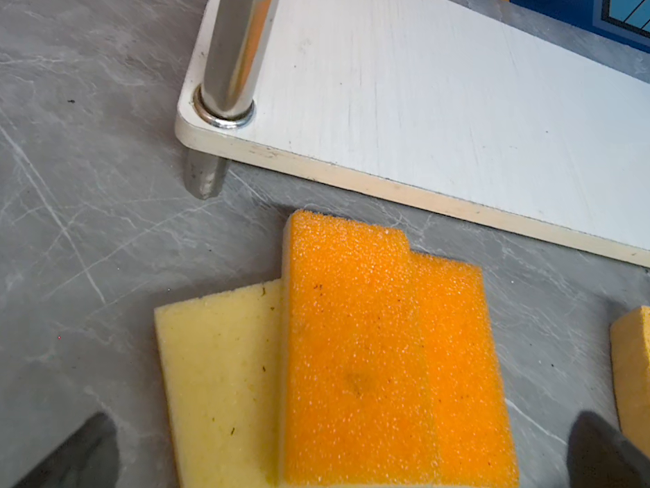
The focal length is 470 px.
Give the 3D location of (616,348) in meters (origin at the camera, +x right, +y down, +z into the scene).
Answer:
(0.205, 0.066, 0.332)

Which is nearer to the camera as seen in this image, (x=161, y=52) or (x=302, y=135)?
(x=302, y=135)

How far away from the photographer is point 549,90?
353mm

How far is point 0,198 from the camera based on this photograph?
0.782 feet

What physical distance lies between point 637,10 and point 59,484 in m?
0.809

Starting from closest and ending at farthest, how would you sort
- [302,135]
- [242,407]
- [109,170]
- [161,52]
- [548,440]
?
[242,407]
[302,135]
[109,170]
[548,440]
[161,52]

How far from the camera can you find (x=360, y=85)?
0.896 feet

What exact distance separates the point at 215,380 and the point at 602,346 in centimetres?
27.5

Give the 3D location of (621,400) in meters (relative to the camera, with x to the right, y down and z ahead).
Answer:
(0.195, 0.094, 0.313)

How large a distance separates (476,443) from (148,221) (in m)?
0.203

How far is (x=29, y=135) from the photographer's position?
0.846 ft

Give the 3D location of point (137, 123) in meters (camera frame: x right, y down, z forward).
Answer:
(-0.114, -0.070, 0.284)

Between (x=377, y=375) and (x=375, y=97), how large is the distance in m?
0.148

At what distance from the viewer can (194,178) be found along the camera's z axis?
0.264 meters

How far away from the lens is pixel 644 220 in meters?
0.314

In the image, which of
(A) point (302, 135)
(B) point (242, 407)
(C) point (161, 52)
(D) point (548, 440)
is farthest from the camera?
(C) point (161, 52)

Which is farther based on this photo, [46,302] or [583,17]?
[583,17]

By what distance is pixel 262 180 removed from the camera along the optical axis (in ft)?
0.979

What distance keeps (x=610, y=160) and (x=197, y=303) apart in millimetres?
305

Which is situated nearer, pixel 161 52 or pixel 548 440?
pixel 548 440

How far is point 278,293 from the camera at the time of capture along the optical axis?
0.795 feet

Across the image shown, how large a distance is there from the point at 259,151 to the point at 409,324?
110 millimetres

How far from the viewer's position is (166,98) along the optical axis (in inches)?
11.83
